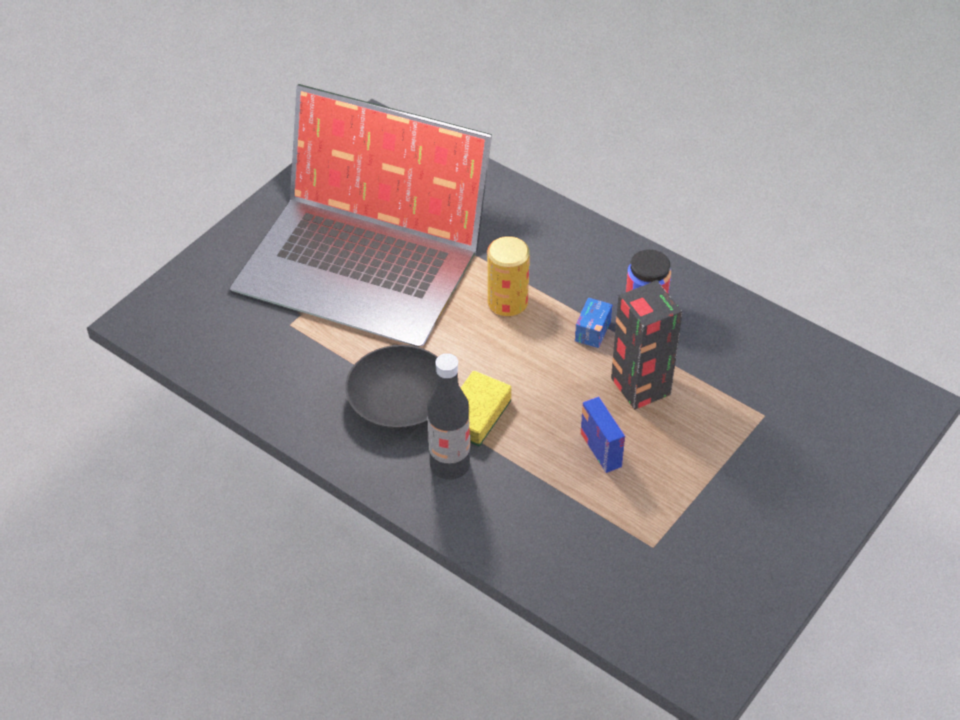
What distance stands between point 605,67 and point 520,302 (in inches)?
67.93

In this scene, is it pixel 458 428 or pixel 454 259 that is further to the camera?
pixel 454 259

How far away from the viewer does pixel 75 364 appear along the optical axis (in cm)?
343.6

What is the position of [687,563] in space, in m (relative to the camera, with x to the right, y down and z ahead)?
(0.294, 0.288, 2.236)

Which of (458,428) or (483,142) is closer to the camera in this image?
(458,428)

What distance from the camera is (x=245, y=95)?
13.215 feet

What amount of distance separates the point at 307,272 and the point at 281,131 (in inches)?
55.94

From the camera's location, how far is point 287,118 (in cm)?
396.9

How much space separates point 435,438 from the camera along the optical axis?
7.449ft

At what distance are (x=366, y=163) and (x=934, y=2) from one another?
226.9 centimetres

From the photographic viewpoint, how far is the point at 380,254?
8.604 ft

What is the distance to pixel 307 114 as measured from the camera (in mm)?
2619

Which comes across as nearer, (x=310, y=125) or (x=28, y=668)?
(x=310, y=125)

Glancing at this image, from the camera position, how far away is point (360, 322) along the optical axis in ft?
8.281

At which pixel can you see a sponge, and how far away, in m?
[485,404], 2.382 m

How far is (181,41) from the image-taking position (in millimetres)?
4174

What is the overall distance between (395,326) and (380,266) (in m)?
0.137

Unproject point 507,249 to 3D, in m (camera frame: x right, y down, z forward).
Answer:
(0.043, -0.173, 2.475)
